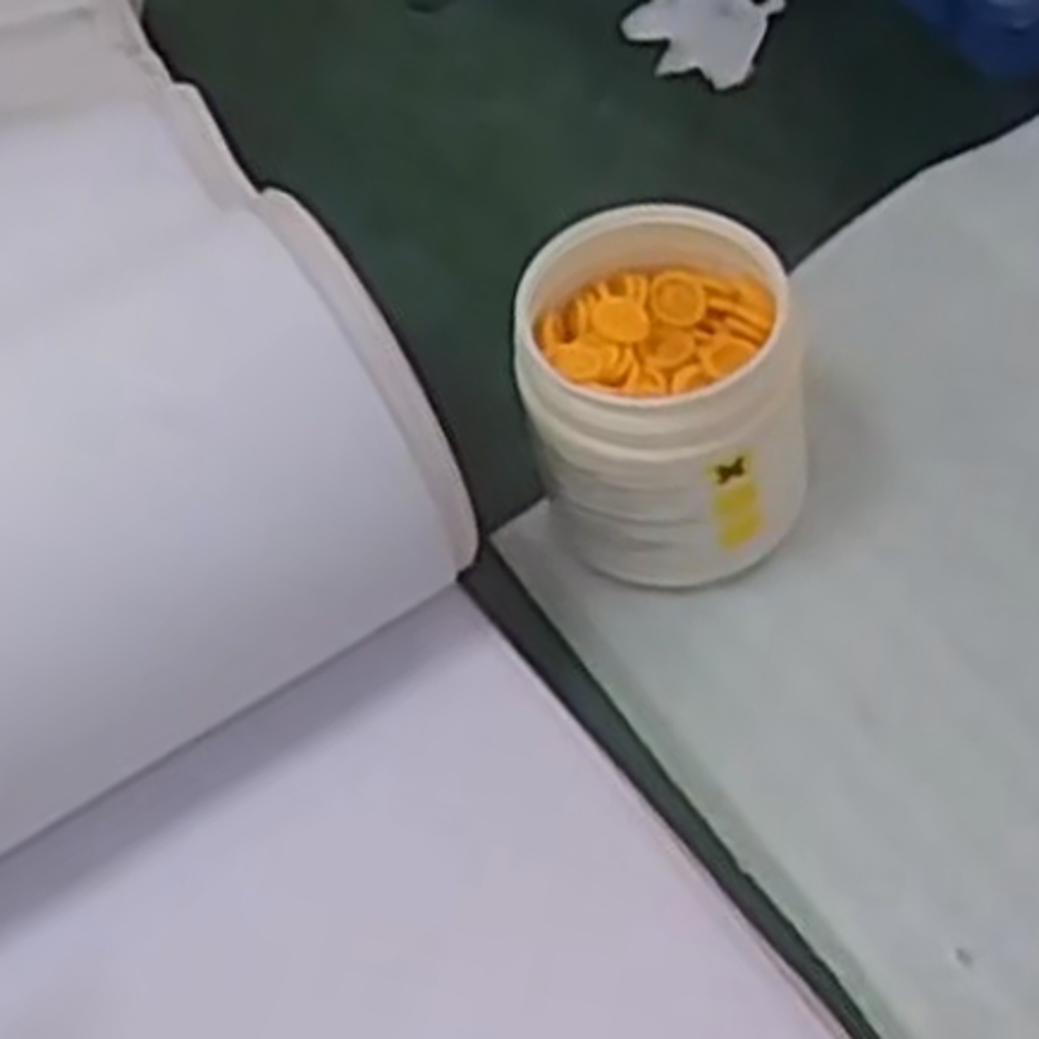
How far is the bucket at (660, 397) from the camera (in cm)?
58.7
